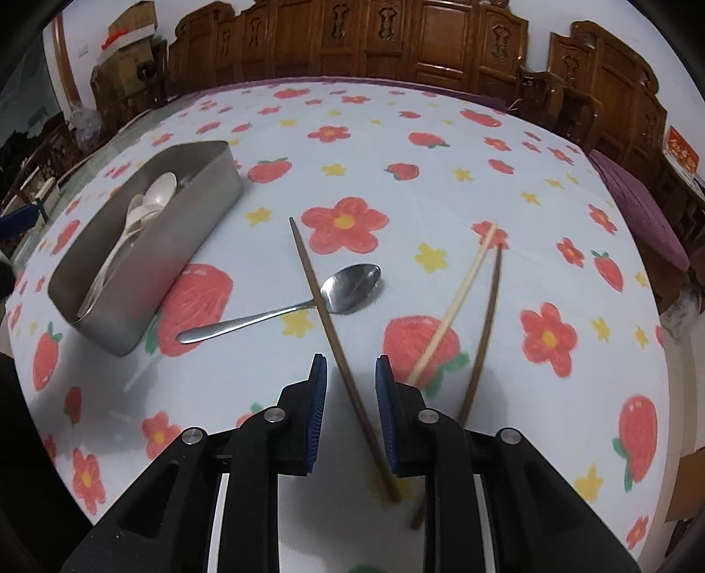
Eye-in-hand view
Work out how far the surface at <196, 204> is from the camera's viewpoint. Roughly is fine.
Around 18 centimetres
Depth of the surface at <510, 211> from the viewer? Roughly is fine.
Around 22 centimetres
Which has the larger distance to the camera, the surface at <352, 314> or the surface at <308, 392>?
The surface at <352, 314>
Estimate the distance between the camera and the surface at <287, 448>. Roughly is fine.
Around 7 centimetres
